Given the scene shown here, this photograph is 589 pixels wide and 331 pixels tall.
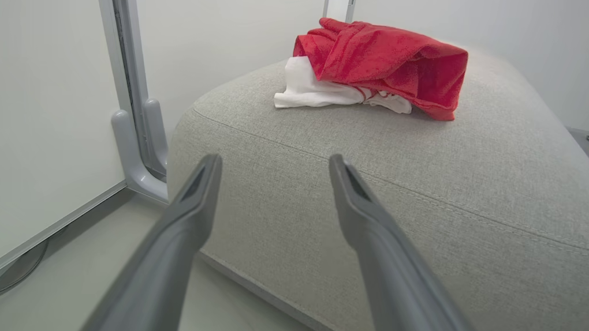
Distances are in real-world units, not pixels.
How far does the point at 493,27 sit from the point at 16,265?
4.750 feet

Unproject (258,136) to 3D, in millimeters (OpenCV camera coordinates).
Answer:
(-42, -35, 330)

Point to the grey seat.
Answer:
(406,202)

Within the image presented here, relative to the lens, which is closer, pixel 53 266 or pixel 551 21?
pixel 53 266

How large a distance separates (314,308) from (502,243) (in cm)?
22.7

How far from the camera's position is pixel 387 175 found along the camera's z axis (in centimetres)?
28.0

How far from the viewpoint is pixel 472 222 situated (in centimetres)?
25.1

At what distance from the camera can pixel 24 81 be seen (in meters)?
0.379

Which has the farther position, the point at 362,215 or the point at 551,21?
the point at 551,21

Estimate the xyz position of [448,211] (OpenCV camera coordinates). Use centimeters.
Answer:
(13.7, 4.1, 25.8)

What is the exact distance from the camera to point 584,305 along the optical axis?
0.227 meters

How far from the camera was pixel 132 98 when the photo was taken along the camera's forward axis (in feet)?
1.867

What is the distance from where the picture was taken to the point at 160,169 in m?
0.669

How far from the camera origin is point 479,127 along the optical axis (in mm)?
331

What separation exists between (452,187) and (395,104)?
11.9 cm

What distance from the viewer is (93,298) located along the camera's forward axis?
47.7 cm

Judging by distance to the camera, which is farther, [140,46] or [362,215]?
[140,46]

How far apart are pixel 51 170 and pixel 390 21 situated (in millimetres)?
1192
